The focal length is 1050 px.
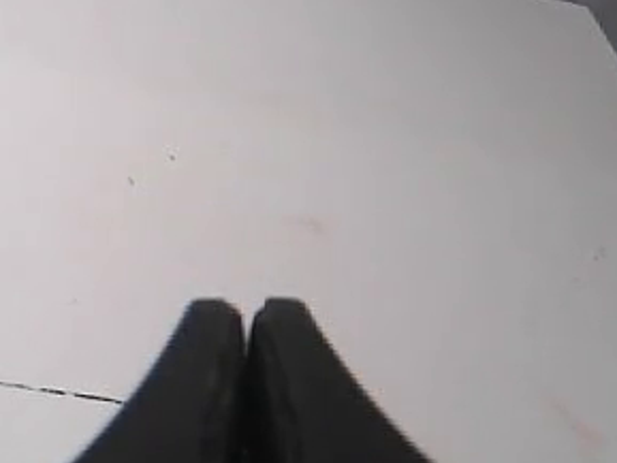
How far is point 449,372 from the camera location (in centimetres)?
40.1

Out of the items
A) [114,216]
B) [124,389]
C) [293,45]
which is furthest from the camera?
[293,45]

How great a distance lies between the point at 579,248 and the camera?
494mm

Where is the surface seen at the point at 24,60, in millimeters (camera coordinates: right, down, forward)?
(-131, -78, 472)

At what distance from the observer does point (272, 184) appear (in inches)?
18.04

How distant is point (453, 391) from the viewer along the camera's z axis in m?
0.394

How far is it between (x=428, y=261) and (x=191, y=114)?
12.7 cm

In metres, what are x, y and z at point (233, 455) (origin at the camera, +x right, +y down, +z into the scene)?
(-0.006, 0.019, 0.090)

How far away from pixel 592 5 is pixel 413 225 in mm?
662

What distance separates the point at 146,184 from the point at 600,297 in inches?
7.93

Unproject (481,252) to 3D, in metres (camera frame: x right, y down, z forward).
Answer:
(0.075, 0.009, 0.467)

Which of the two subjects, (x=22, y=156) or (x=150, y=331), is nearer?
(x=150, y=331)

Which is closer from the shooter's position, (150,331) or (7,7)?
(150,331)

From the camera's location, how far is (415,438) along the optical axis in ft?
1.213

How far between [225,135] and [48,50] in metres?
0.095

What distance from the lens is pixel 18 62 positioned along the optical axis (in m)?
0.468

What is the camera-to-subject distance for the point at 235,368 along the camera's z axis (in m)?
0.099

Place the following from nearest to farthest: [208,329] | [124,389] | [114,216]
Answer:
[208,329] → [124,389] → [114,216]

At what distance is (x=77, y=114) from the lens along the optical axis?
453mm

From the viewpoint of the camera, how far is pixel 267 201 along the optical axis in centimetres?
44.8

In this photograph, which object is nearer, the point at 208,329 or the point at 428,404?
the point at 208,329

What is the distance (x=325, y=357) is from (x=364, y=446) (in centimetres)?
1.8

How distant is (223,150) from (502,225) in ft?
0.435
